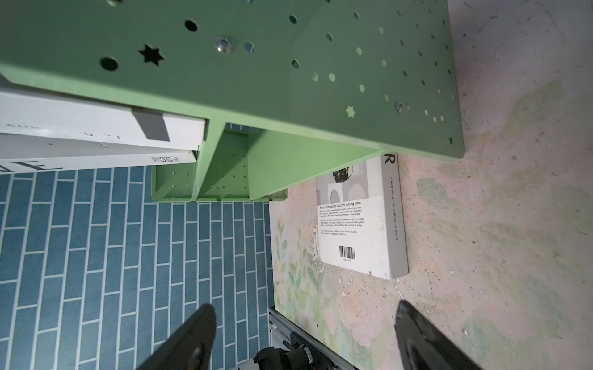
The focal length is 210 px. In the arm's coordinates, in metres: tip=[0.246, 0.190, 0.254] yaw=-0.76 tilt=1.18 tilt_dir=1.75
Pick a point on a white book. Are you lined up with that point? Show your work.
White book: at (359, 193)
Where the gripper would land if lowered vertically: (519, 261)
Gap right in the image ≈ -0.165 m
Gap up in the image ≈ 0.078 m
Image right, in the arm's axes = (cos(yaw), sin(yaw)) = (cos(-0.76), sin(-0.76)) = (0.725, -0.689)
Image up, in the arm's axes = (-sin(yaw), cos(yaw)) = (0.689, 0.725)
Move = gap right × image right + gap up × image up = -0.165 × (0.725, -0.689) + 0.078 × (0.689, 0.725) = (-0.066, 0.170) m
Goal = tip + move = (0.246, 0.190) + (-0.066, 0.170) = (0.180, 0.360) m
Distance to move = √((-0.066)² + 0.170²) = 0.182 m
Lined up (within 0.02 m)? 0.182 ≥ 0.02, so no
